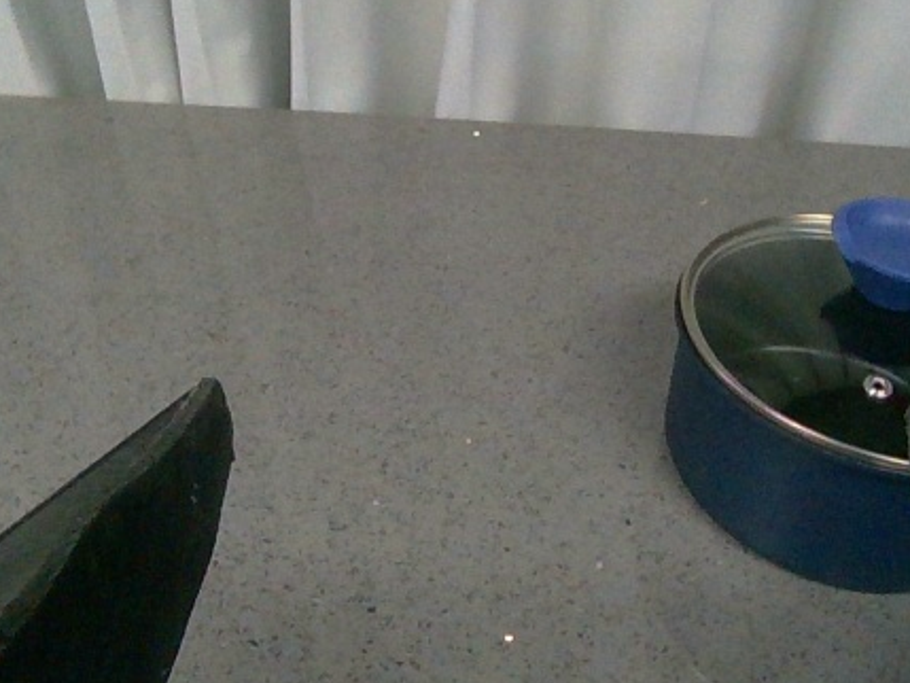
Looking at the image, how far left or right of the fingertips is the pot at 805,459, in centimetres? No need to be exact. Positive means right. +11
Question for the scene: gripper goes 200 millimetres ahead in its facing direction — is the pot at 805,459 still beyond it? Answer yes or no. No
